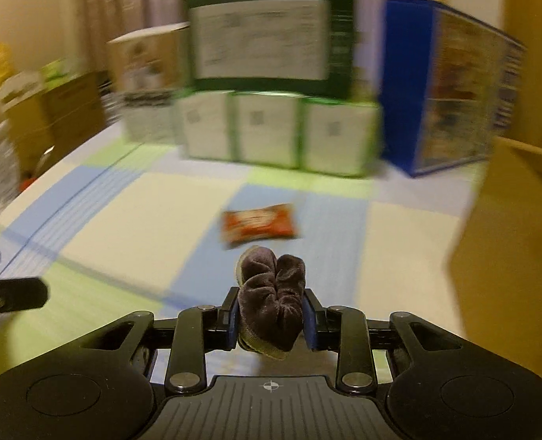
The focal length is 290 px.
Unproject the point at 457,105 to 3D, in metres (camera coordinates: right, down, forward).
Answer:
(0.238, -0.148, 0.302)

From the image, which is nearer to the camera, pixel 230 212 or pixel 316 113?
pixel 230 212

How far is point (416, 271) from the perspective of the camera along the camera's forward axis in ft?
0.755

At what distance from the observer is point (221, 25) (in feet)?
0.907

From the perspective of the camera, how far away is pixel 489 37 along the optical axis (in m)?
0.257

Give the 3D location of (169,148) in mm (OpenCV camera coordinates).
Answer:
(-156, -111, 425)

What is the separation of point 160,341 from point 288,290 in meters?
0.063

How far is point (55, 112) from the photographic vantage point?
82.7cm

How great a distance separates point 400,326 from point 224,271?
178 millimetres

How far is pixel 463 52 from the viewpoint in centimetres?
25.7

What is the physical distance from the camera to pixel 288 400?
0.169ft

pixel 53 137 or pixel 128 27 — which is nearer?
pixel 53 137

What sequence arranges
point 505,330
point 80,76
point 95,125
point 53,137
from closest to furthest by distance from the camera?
1. point 505,330
2. point 53,137
3. point 80,76
4. point 95,125

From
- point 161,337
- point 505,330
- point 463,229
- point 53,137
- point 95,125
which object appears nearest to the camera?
point 161,337

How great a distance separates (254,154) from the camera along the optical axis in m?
0.363

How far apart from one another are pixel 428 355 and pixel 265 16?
0.323 m

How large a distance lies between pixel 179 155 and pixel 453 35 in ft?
1.294

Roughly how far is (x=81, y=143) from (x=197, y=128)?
98.1 centimetres

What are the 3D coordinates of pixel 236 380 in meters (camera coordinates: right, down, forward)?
(-0.007, 0.035, 0.057)

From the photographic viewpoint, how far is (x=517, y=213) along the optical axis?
0.126m

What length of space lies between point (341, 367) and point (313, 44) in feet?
0.989

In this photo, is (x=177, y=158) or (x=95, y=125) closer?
(x=177, y=158)

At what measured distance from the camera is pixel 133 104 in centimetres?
40.0
